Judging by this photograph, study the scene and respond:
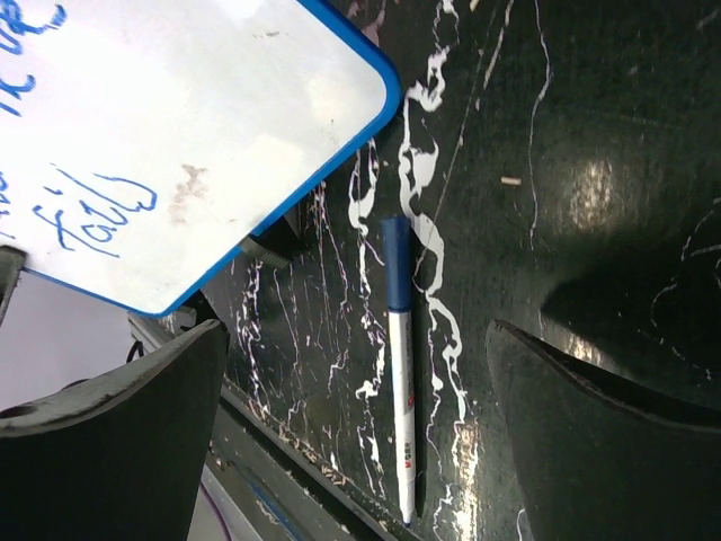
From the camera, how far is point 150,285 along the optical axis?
1.038 ft

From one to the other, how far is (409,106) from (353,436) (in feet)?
0.657

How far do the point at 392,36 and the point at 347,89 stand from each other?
0.031m

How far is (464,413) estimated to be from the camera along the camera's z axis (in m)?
0.201

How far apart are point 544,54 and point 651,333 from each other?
93mm

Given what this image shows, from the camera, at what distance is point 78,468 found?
0.227 feet

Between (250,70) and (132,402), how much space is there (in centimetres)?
14.3

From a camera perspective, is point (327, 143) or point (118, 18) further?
point (327, 143)

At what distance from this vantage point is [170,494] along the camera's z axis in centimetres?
10.1

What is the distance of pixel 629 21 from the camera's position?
0.394 feet

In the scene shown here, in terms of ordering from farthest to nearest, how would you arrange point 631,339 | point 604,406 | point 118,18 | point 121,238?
point 121,238 → point 118,18 → point 631,339 → point 604,406

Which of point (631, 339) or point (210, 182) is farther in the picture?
point (210, 182)

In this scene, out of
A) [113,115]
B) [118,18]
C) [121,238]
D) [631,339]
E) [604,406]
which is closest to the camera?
[604,406]

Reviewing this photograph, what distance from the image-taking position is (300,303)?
0.298m

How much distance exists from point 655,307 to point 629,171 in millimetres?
41

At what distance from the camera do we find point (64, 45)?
175 millimetres

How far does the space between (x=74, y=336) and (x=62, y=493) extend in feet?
2.812

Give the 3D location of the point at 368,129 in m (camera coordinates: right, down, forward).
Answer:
(0.002, -0.066, 0.198)

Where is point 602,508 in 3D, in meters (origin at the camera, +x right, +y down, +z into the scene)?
(0.043, 0.042, 0.079)

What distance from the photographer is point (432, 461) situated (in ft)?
0.737

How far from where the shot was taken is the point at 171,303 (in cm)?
33.4

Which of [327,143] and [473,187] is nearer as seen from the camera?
[473,187]

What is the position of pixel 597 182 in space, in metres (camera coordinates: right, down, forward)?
(0.072, -0.029, 0.135)
